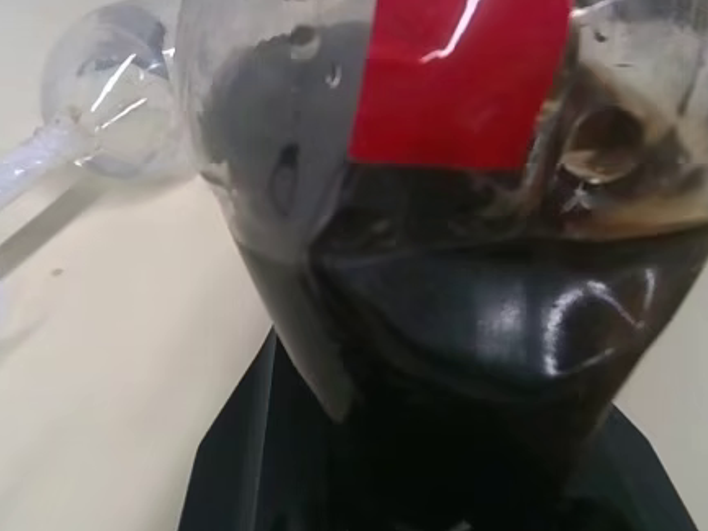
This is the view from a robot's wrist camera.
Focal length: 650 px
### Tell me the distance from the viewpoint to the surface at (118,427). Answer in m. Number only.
0.172

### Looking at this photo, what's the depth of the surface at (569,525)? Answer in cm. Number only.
6.5

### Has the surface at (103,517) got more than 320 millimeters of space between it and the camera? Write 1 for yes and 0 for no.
0

